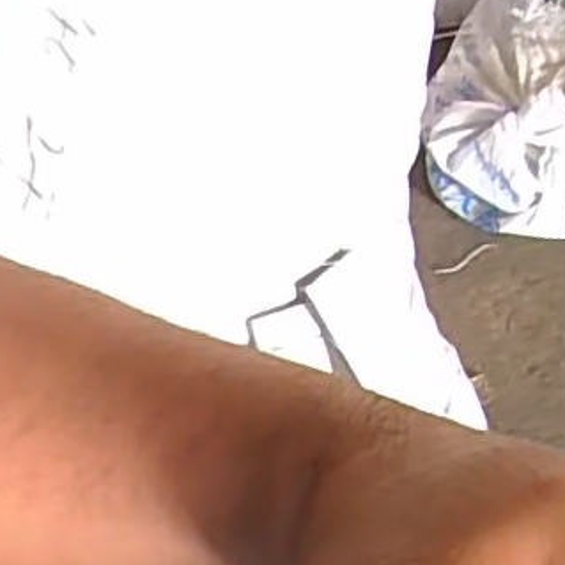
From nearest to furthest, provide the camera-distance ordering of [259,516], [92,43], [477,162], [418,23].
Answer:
[259,516], [92,43], [418,23], [477,162]

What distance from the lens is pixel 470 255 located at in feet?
3.518

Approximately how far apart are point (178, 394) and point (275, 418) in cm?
2.8

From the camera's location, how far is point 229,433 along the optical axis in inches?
9.45

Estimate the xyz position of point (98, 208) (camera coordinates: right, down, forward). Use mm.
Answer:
(-112, -45, 646)

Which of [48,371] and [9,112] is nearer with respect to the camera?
[48,371]

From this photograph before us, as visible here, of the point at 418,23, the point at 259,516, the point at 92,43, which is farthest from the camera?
the point at 418,23

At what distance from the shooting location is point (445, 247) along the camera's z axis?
107.4 centimetres

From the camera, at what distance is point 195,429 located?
24.3 cm

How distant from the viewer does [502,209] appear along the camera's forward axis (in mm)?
1062

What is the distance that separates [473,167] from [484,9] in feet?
0.702

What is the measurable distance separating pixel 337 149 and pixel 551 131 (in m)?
0.400

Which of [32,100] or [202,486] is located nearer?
[202,486]

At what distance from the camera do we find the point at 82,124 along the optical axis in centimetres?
61.2

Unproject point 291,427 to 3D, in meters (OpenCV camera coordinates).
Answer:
(0.002, 0.033, 0.233)

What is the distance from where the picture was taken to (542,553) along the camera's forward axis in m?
0.176

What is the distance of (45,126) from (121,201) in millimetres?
64

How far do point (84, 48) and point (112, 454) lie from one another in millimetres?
383

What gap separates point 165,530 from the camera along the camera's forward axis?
248mm

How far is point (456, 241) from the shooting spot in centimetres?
108.0

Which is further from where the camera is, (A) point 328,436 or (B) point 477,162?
(B) point 477,162

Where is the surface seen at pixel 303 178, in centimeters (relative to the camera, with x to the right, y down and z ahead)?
(1.5, -7.1, 70.7)

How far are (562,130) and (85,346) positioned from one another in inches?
33.28
